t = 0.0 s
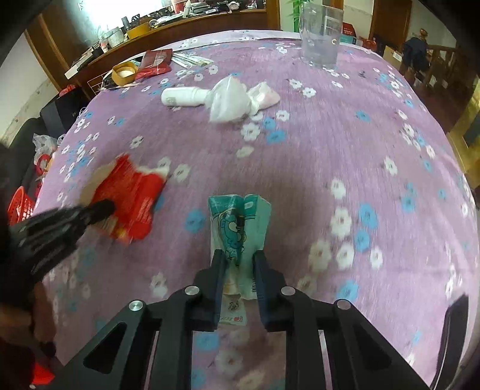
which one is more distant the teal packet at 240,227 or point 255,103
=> point 255,103
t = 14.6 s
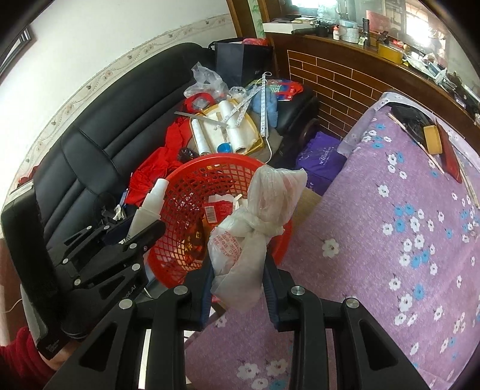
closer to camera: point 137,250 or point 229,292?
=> point 229,292
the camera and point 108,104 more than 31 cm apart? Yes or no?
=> yes
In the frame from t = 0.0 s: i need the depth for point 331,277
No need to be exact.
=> approximately 13 cm
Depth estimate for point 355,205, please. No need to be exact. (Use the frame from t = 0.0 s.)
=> approximately 15 cm
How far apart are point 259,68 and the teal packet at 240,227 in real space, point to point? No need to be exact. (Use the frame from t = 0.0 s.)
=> approximately 31 cm
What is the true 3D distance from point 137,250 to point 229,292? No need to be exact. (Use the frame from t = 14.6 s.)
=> approximately 9 cm
